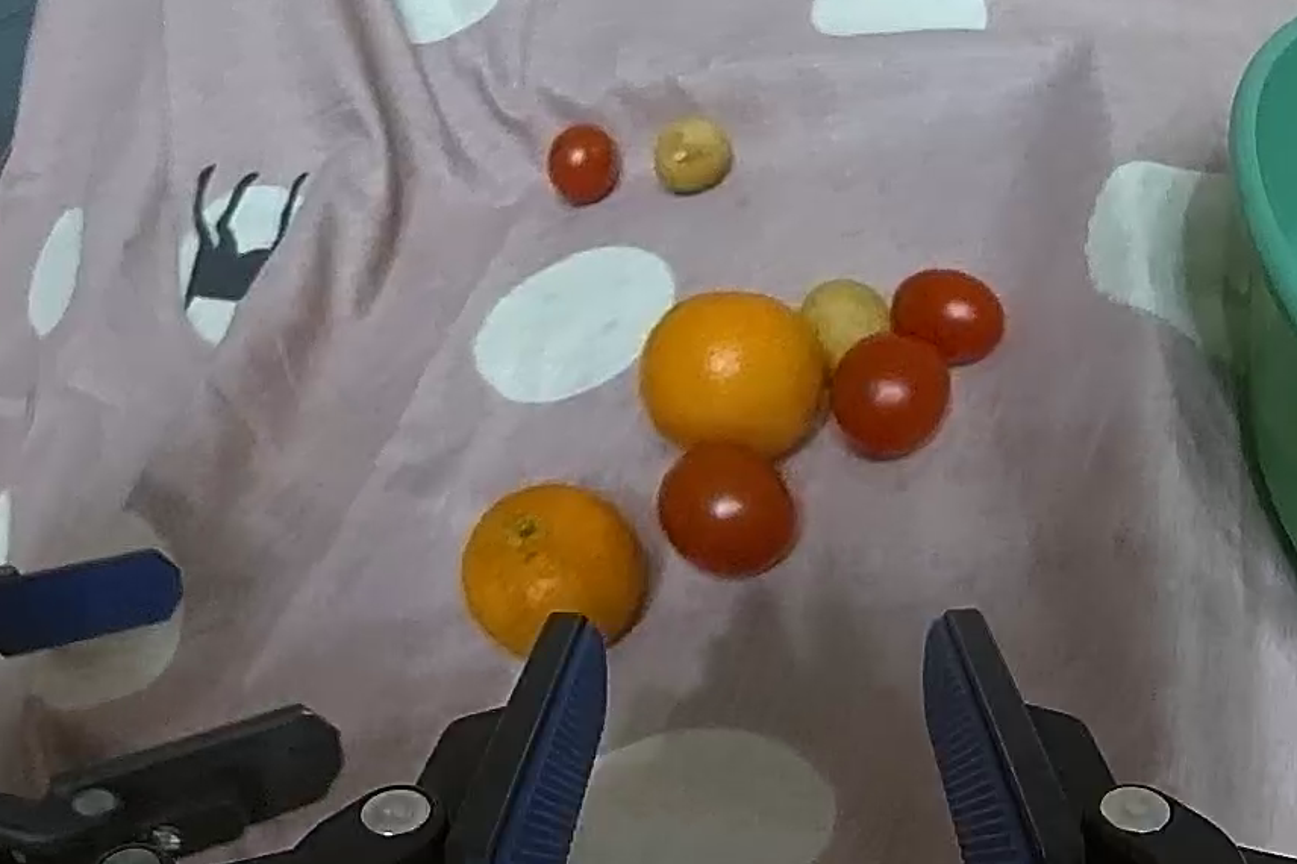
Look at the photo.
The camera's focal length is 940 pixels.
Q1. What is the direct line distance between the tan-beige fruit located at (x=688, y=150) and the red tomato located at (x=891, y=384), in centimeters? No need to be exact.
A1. 14 centimeters

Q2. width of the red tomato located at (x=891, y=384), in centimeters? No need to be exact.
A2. 3 centimeters

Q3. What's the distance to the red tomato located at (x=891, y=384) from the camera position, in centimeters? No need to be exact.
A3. 22 centimeters

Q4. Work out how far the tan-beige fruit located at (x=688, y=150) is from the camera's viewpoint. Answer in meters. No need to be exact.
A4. 0.32 meters

